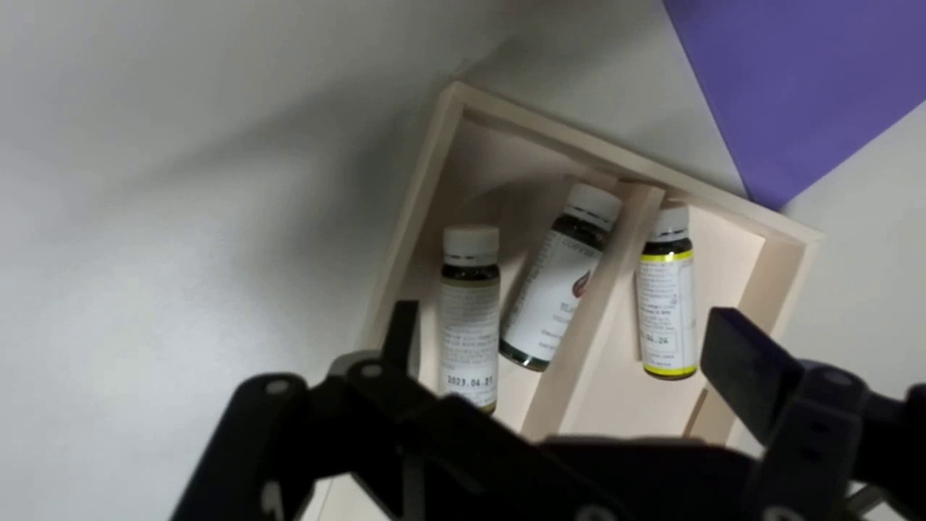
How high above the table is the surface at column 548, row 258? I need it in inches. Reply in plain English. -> It's 0.8 inches up.
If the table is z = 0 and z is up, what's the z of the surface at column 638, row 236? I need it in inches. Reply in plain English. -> It's 1.0 inches up.
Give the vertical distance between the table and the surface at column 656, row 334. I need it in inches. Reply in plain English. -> Its height is 0.9 inches.
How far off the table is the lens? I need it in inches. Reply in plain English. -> The camera is at 8.4 inches.
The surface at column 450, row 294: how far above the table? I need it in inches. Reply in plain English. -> It's 0.8 inches up.
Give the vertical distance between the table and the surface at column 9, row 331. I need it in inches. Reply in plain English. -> It's 0.0 inches up.
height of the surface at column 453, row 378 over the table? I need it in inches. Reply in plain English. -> It's 0.8 inches up.
